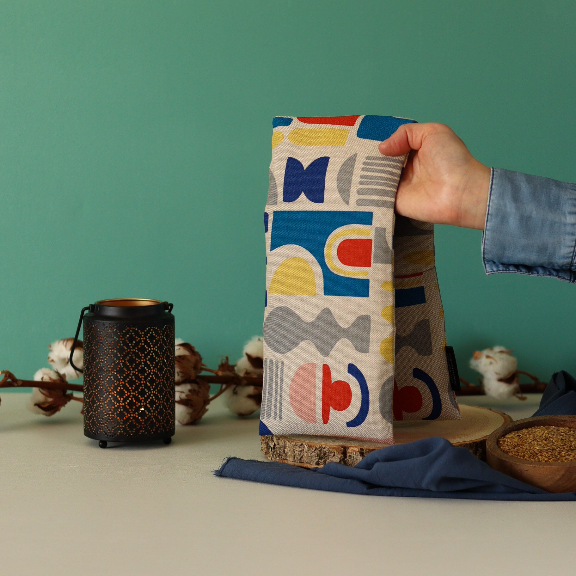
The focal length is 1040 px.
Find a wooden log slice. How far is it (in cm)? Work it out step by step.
Position in the image: (404, 433)
Edges: (264, 454), (511, 420)
Apparent span = sqrt((511 - 264)**2 + (454 - 420)**2) = 249 px
True span ~ 21.8 cm
Depth = focal length * true span / apparent span = 1040 * 21.8 / 249 = 91.1 cm
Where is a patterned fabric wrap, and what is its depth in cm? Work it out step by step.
Position in the image: (347, 288)
Edges: (329, 118), (363, 438)
Apparent span = sqrt((363 - 329)**2 + (438 - 118)**2) = 322 px
True span ~ 27.6 cm
Depth = focal length * true span / apparent span = 1040 * 27.6 / 322 = 89.1 cm
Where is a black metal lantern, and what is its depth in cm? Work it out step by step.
Position in the image: (128, 370)
Edges: (127, 297), (129, 440)
Apparent span = sqrt((129 - 127)**2 + (440 - 297)**2) = 143 px
True span ~ 13.2 cm
Depth = focal length * true span / apparent span = 1040 * 13.2 / 143 = 96.0 cm
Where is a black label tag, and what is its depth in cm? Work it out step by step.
Position in the image: (453, 369)
Edges: (449, 346), (456, 391)
Apparent span = sqrt((456 - 449)**2 + (391 - 346)**2) = 46 px
True span ~ 4.4 cm
Depth = focal length * true span / apparent span = 1040 * 4.4 / 46 = 99.5 cm
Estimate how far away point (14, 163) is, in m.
1.205
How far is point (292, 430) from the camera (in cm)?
89.9
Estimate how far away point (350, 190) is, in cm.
88.2
